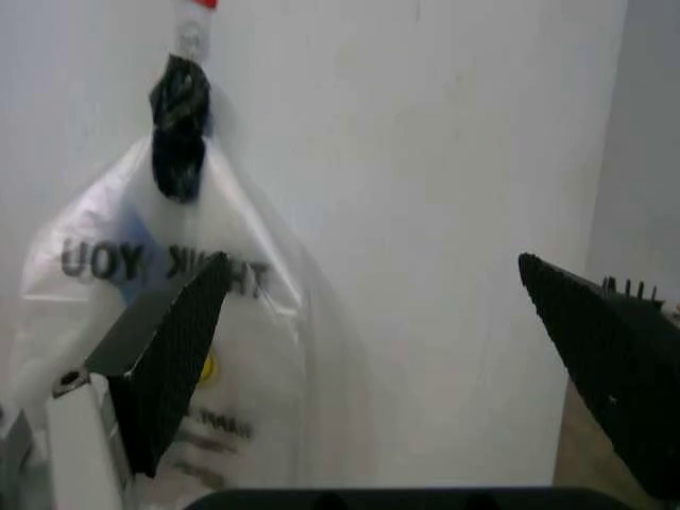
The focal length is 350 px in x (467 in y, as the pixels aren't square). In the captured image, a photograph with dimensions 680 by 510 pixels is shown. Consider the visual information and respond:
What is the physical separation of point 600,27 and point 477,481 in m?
0.462

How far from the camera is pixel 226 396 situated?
41.3 centimetres

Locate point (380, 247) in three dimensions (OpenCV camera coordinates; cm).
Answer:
(5.5, -1.0, 43.5)

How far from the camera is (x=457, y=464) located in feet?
1.563

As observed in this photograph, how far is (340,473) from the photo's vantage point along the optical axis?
0.474m

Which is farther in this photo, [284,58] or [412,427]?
[412,427]

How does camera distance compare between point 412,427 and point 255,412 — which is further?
point 412,427

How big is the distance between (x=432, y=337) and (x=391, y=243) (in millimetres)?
109

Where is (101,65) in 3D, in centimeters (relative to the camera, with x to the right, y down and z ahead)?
(-27.9, -17.1, 40.3)

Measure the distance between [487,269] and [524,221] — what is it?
0.211 ft

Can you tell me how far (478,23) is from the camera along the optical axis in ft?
1.322

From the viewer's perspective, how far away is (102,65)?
40.3 centimetres

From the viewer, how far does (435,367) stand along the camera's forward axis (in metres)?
0.457

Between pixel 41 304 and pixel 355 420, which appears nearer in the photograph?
pixel 41 304

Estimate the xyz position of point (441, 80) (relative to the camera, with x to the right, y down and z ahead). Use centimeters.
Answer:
(12.5, -15.9, 41.1)

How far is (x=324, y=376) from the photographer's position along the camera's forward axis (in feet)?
1.492

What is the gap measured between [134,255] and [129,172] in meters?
0.071

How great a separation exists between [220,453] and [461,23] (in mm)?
484

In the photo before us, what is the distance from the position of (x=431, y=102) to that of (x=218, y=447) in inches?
16.13

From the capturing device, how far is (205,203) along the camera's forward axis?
1.331ft

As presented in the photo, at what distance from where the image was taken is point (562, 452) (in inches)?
19.19
